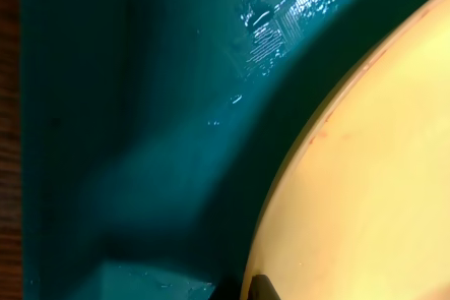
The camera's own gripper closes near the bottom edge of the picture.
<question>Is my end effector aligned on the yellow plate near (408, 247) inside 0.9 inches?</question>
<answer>No</answer>
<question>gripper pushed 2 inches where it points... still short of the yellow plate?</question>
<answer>No</answer>
